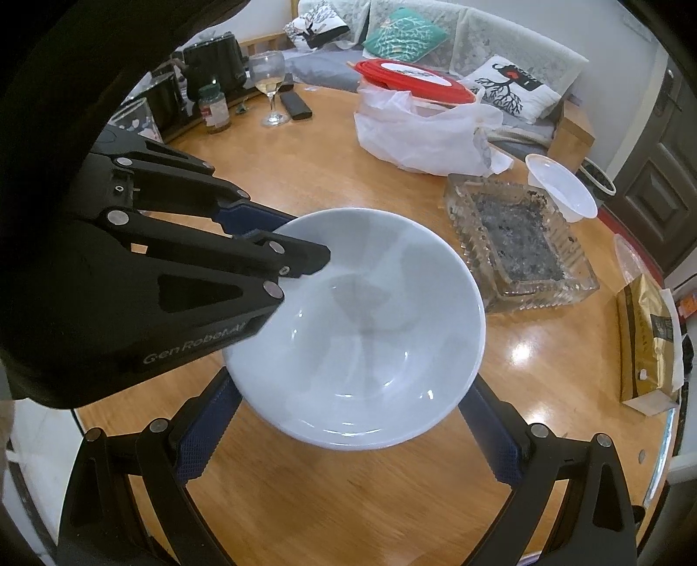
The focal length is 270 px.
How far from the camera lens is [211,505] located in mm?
138

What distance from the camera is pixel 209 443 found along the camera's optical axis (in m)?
0.07

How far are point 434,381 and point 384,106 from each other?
0.941 feet

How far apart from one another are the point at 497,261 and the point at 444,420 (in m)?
0.13

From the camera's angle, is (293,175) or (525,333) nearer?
(525,333)

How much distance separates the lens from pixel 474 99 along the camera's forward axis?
266 millimetres

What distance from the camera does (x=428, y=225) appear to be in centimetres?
26.8

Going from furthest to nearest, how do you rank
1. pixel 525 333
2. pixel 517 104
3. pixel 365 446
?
pixel 517 104 > pixel 525 333 > pixel 365 446

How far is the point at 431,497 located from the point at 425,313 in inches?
5.50

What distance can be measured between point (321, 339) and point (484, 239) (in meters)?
0.17

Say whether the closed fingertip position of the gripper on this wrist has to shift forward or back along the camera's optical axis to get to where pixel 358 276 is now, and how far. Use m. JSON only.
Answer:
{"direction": "forward", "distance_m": 0.026}

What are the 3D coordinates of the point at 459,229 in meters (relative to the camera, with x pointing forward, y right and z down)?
(0.249, 0.114, -0.068)

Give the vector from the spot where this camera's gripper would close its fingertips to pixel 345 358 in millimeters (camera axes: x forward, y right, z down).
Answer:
(13, -2, -3)

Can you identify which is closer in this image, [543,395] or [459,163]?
[543,395]

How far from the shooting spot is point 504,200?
0.27 metres

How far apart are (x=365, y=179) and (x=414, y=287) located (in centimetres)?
21.3

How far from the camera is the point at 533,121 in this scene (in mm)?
745

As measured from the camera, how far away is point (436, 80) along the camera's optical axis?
262 mm

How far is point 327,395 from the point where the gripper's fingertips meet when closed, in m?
0.02

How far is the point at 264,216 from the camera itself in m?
0.12

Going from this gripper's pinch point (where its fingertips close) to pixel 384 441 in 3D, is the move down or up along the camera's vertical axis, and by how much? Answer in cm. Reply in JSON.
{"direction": "down", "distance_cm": 1.9}

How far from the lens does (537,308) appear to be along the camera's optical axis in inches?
8.75

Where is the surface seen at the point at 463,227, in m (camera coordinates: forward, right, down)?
(0.243, 0.115, -0.069)

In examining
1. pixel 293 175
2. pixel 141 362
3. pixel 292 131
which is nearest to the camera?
pixel 141 362

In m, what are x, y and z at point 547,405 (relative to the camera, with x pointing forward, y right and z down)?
(0.177, 0.180, 0.098)

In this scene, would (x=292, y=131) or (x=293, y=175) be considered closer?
(x=293, y=175)

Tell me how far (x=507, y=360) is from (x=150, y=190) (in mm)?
268
